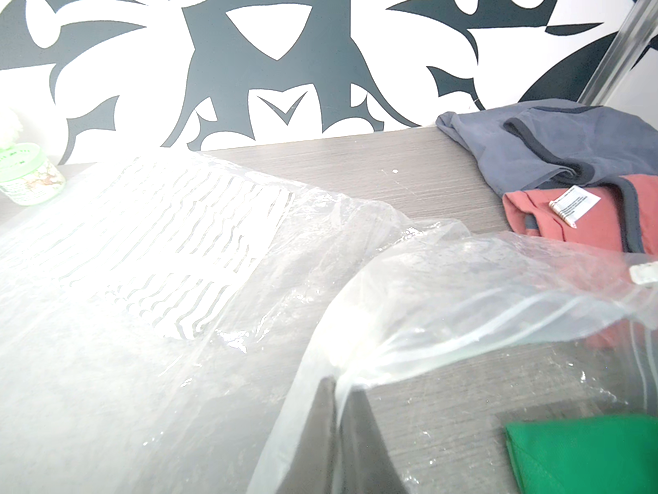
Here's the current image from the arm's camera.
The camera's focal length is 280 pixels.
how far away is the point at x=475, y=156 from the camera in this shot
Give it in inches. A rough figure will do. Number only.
17
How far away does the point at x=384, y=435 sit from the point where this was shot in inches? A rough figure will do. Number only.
9
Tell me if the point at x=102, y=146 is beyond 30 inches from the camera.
No.
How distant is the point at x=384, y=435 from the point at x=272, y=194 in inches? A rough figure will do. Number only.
12
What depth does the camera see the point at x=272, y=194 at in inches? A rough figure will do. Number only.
15
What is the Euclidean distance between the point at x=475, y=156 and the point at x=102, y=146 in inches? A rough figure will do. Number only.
24
